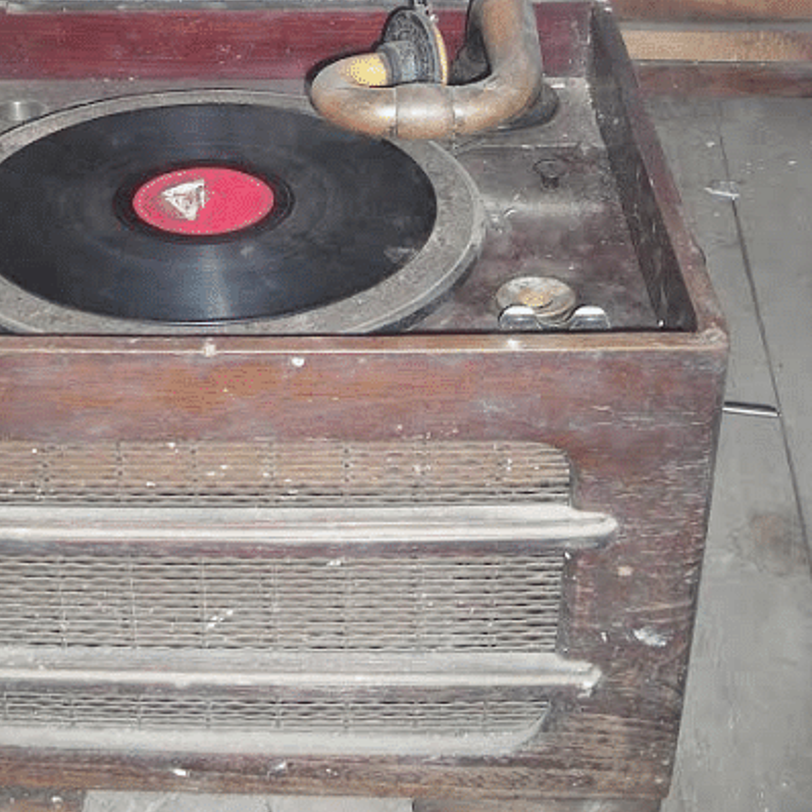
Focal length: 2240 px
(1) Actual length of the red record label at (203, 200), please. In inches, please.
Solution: about 2.9 in
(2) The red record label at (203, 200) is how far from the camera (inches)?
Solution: about 46.2 in
